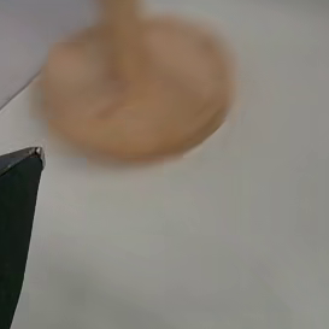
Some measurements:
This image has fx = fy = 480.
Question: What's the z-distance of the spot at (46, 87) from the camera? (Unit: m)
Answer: 0.315 meters

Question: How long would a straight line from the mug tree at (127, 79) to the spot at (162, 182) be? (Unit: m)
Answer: 0.077 meters

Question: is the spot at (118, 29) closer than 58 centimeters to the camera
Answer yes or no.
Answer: Yes

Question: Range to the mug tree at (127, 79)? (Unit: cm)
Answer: 29.9 centimeters

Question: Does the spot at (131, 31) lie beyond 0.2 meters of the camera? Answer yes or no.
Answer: Yes

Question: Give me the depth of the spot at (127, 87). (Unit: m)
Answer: 0.301 meters

